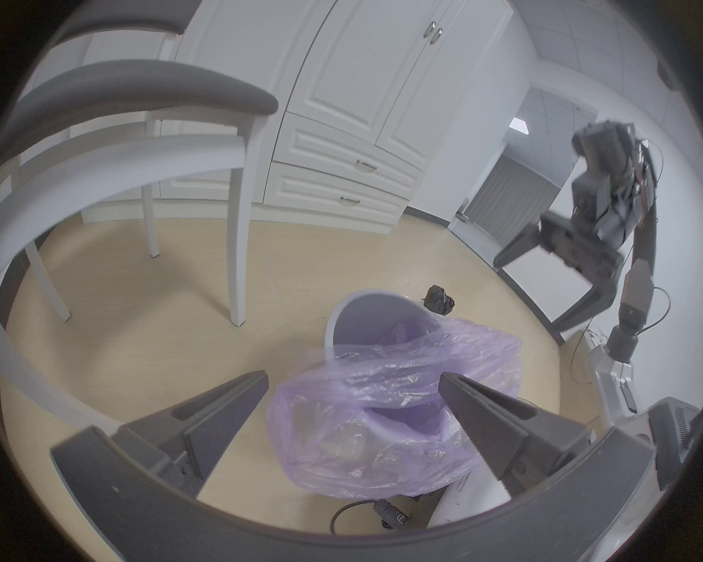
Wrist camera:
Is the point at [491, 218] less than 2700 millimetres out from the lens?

no

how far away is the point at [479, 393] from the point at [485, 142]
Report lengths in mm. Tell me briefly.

Looks like 2689 millimetres.

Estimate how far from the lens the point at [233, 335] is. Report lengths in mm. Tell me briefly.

Looks like 380 millimetres.

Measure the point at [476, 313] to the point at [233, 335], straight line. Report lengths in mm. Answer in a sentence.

It's about 1122 millimetres.

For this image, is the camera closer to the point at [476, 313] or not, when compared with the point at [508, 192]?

yes

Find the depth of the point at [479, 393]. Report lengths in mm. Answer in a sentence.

It's roughly 63 millimetres from the lens.

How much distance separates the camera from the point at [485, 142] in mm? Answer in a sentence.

The point at [485, 142] sits about 1575 millimetres away.

